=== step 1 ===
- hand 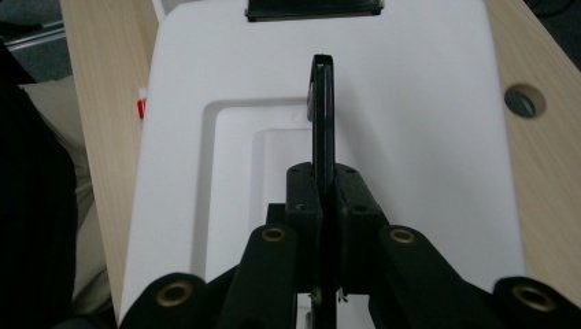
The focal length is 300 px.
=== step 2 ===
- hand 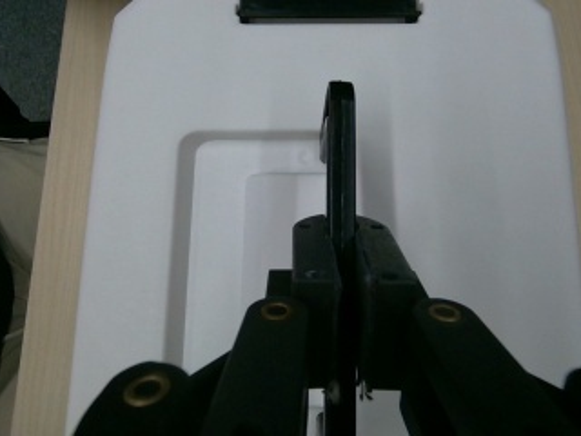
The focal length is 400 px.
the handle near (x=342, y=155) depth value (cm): 9.9
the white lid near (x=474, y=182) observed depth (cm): 14.1
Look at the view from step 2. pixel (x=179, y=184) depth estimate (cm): 14.8
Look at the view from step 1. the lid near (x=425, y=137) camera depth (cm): 13.7
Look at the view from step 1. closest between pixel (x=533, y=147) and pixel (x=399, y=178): pixel (x=399, y=178)
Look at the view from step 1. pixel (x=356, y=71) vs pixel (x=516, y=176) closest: pixel (x=356, y=71)
